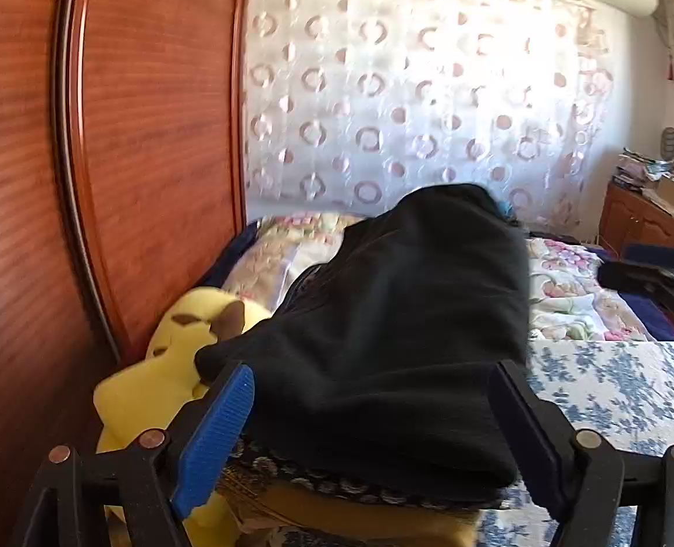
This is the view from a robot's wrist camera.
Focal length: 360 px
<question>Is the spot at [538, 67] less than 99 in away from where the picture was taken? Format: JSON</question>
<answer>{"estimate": true}</answer>
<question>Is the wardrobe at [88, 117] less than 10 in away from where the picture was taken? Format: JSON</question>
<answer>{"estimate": false}</answer>
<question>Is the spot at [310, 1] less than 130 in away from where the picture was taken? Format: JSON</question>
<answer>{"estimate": true}</answer>
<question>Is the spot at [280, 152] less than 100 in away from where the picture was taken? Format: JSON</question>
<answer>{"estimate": true}</answer>
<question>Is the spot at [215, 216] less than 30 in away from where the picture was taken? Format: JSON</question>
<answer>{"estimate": false}</answer>
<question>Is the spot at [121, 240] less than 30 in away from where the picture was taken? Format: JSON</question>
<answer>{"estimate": true}</answer>
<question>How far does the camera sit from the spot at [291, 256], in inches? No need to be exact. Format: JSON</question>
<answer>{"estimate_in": 41}</answer>
